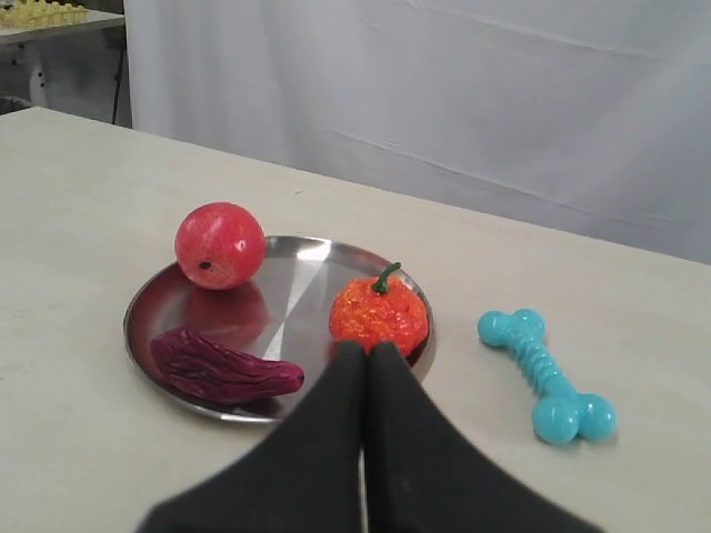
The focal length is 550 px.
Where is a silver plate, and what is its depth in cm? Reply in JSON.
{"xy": [292, 294], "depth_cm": 52.4}
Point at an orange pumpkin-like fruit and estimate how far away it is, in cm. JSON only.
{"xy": [379, 313], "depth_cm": 43.0}
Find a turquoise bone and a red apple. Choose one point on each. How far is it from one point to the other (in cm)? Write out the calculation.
Turquoise bone: pixel (546, 374), depth ≈ 41.6 cm
Red apple: pixel (220, 244), depth ≈ 48.2 cm
Gap across the image ≈ 28.0 cm
Depth gap = 48.2 − 41.6 = 6.6 cm
Distance = √(gap across the image² + depth gap²) = √(28.0² + 6.6²) = 28.8 cm
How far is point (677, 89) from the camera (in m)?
0.921
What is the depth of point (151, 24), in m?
1.210
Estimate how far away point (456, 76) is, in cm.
105.3
